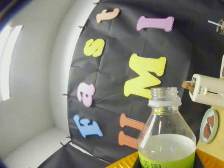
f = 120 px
- Which is further off, point (154,135) or point (160,9)? Return JSON.
- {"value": "point (160,9)"}
- Is point (82,105) more distant from the camera than 50 cm? Return JSON.
- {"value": true}
- quick check: point (128,41) or point (150,127) closer to cam? Return JSON.
- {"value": "point (150,127)"}
- In the actual world, point (160,67) is how far from point (82,105) (centimetres)? Return JSON.
- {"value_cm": 77.8}
- Point (140,40): less than 40 cm from camera? Return JSON.
- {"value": false}
- Is it more than 200 cm from the camera to point (160,67)? Return JSON.
- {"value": false}
